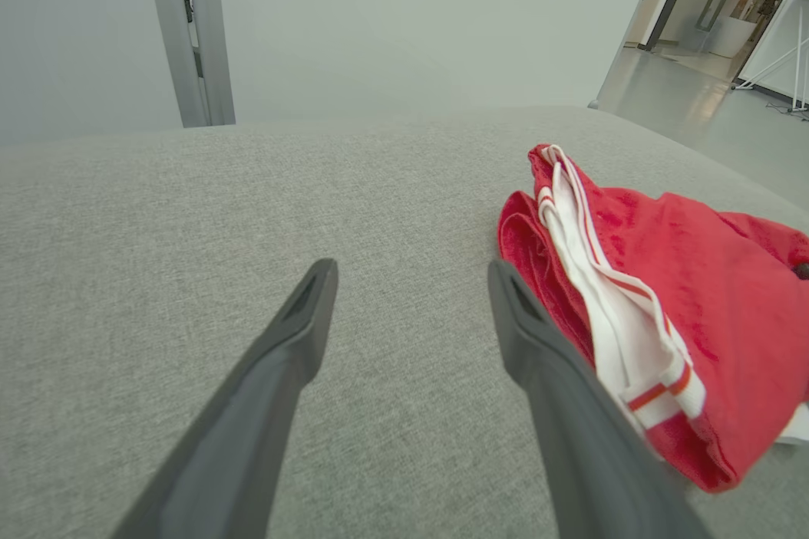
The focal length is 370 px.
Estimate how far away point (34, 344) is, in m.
0.135
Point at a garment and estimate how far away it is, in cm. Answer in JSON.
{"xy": [737, 340], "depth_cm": 15.5}
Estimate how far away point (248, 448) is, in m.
0.061
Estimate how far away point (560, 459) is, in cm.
6.3
